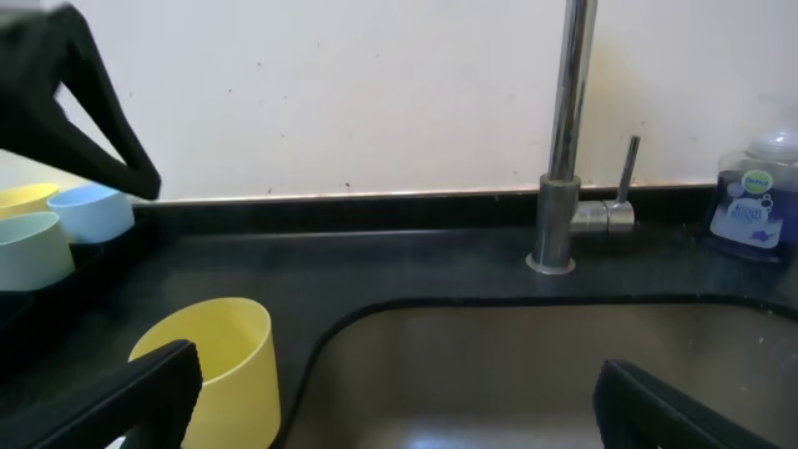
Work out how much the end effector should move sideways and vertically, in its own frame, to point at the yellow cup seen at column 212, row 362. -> Left: 4.8in, then down: 5.0in
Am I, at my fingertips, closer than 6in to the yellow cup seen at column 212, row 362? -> No
